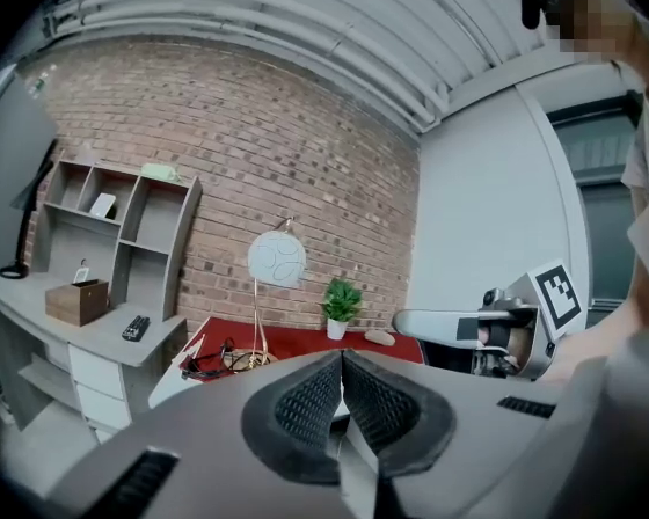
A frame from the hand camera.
- Please compute the straight-line distance between the point at (328, 122) and the point at (373, 131).
[a] 0.41m
[b] 0.20m
- a
- What's the depth to the point at (428, 236)?
[a] 1.24m
[b] 0.28m
[c] 2.58m
[d] 0.59m
- a
- So which is further, the point at (328, 122) or the point at (411, 143)?
[a] the point at (411, 143)
[b] the point at (328, 122)
- a
- what is distance between the point at (411, 143) and the point at (403, 159)
[a] 0.08m
[b] 0.65m
[c] 0.32m
[d] 0.16m
- c
